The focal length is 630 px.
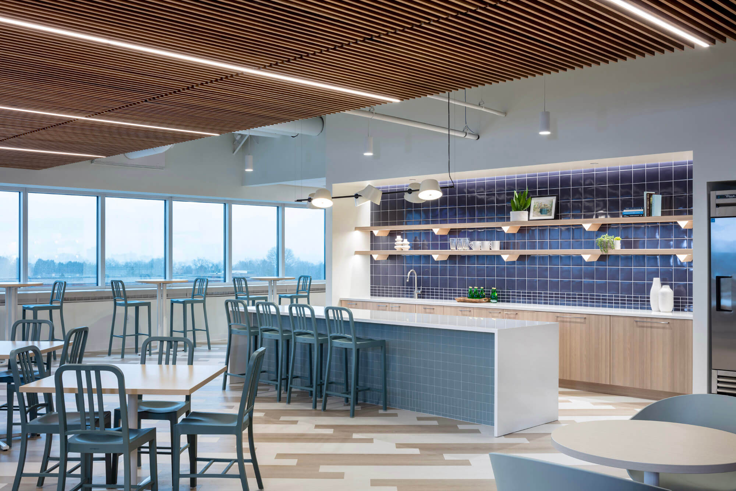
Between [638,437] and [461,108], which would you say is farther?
[461,108]

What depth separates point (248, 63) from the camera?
3467mm

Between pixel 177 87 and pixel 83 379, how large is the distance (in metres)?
2.28

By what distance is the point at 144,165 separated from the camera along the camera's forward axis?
1048cm

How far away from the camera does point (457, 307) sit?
8.09m

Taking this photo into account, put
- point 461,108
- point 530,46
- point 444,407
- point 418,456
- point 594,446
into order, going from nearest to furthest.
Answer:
point 594,446
point 530,46
point 418,456
point 444,407
point 461,108

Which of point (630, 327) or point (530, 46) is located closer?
point (530, 46)

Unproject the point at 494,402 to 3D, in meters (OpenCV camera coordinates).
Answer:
(1.06, 1.31, 5.30)

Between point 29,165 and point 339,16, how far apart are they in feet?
21.1

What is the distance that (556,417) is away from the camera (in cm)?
565

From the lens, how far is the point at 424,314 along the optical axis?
6250 millimetres

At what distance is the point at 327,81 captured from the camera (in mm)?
3863

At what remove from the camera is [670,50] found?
10.2 ft

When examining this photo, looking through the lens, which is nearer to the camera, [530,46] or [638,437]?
[638,437]

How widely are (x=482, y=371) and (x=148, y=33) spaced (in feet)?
12.2

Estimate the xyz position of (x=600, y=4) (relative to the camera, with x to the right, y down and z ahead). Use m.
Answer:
(0.96, -0.99, 2.61)

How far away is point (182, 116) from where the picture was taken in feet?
16.1

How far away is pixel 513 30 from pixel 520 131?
4511 mm

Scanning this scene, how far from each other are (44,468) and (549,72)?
12.9ft

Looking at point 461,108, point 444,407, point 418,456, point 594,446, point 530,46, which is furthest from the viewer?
point 461,108

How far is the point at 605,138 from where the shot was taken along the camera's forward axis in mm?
6625

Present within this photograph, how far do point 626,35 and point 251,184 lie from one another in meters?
9.56

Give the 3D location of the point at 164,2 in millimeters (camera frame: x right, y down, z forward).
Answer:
(-836, -999, 2598)
